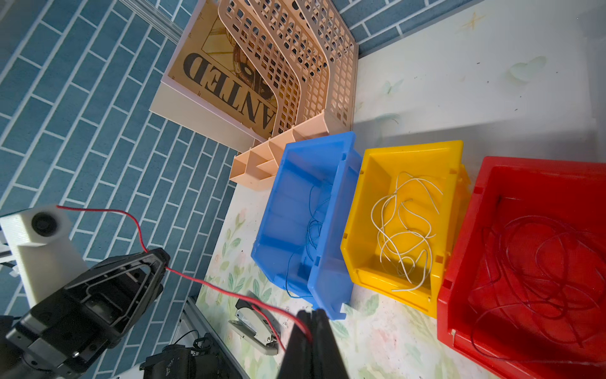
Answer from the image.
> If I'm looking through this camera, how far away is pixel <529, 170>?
18.9 centimeters.
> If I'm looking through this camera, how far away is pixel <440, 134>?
33.1 centimeters.
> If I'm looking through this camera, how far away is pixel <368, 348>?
29.8 centimeters.
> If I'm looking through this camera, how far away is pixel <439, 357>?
24.6 centimeters.
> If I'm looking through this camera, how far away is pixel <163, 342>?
67.4 centimeters.
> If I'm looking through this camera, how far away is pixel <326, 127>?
39.0 centimeters.
